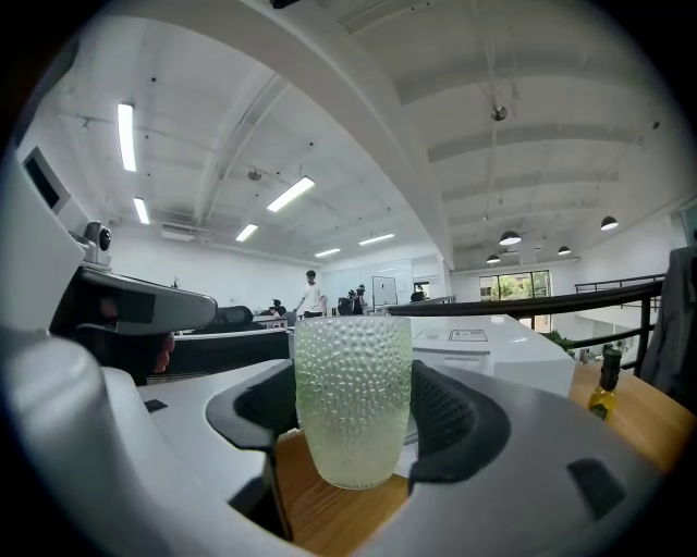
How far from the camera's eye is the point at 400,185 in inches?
65.21

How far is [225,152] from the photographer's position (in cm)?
205.8

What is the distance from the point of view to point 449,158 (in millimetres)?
2834

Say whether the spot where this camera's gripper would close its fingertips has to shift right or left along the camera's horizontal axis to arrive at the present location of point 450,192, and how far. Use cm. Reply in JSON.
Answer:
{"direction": "right", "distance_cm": 280.6}

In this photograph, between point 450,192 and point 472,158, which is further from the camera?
point 450,192

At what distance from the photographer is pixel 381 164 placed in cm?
132.2

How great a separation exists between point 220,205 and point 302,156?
2928 mm

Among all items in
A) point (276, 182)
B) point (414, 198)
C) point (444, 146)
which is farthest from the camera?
point (276, 182)

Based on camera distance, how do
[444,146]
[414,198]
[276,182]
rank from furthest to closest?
[276,182]
[444,146]
[414,198]

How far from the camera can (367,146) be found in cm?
111.3

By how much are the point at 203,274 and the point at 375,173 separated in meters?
6.149

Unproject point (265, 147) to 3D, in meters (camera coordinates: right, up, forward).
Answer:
(-1.611, 2.478, 2.376)

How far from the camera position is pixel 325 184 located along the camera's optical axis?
3770 mm

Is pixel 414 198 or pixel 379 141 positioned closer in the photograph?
pixel 379 141

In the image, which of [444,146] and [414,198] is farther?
[444,146]

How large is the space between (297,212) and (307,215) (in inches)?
14.37

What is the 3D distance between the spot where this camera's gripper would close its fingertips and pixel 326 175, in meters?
4.235

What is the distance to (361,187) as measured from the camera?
4.018 meters

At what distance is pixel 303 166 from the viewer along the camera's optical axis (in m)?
3.092

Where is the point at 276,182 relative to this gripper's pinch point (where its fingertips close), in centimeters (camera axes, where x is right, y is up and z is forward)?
(-180.0, 239.8, 330.6)

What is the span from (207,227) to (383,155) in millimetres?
5993

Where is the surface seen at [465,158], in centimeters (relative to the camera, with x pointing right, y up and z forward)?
(255.2, 272.6, 274.5)

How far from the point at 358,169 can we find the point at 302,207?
2125mm

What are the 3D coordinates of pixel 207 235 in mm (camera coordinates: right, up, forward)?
(-4810, 1483, 4375)

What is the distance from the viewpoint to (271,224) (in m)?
5.383

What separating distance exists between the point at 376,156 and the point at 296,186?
1.805 m
